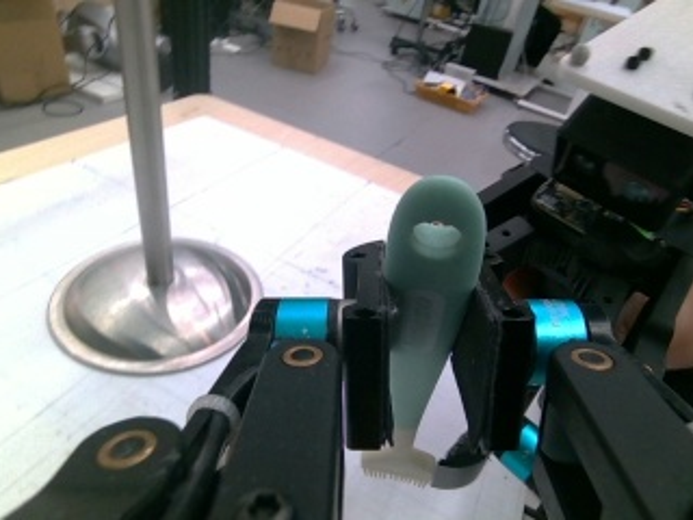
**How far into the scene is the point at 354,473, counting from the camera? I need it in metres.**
approximately 0.281 m

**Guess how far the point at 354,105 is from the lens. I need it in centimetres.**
approximately 258.9 cm

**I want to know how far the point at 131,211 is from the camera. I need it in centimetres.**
approximately 45.2 cm

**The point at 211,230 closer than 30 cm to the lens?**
no

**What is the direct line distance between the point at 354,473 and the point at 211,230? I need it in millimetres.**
approximately 263 mm

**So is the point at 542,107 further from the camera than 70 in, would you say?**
yes

